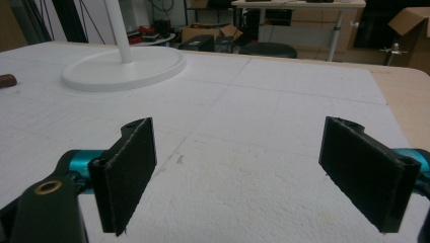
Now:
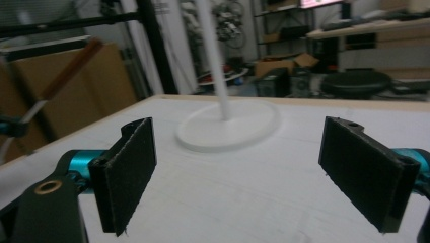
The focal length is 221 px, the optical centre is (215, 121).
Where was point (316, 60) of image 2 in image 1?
[240, 32]
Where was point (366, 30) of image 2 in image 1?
[283, 6]
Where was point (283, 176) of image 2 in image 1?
[172, 110]
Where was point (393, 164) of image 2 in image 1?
on the gripper
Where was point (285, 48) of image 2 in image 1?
[213, 17]
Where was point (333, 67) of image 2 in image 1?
[254, 41]
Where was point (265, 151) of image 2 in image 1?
[160, 90]
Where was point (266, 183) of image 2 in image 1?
[153, 116]
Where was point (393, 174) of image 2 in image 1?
on the gripper
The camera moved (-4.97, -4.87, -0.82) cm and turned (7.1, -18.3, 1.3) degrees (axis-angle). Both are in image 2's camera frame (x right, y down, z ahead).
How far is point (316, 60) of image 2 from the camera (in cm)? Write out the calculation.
Match in image 1: (240, 32)
Lens distortion: small
With the camera's turn undone = (240, 32) rotated by (-7.1, 18.3, -1.3) degrees = (312, 55)
Parallax in y = 55 - 60 = -5 px, too small to triangulate
Depth ≈ 251.7 cm
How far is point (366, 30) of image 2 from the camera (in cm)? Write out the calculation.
Match in image 1: (283, 6)
Lens distortion: small
With the camera's turn undone = (283, 6) rotated by (-7.1, 18.3, -1.3) degrees = (362, 21)
Parallax in y = 21 - 30 = -9 px, too small to triangulate
Depth ≈ 127.8 cm
